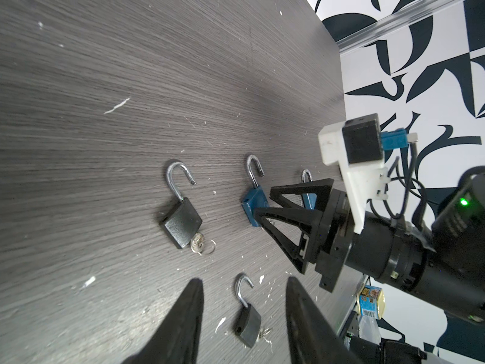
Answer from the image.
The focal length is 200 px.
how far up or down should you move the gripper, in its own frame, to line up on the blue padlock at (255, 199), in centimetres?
down 5.3
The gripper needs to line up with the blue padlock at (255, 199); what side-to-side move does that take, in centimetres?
right 2.1
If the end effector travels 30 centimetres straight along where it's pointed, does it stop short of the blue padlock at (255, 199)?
nope
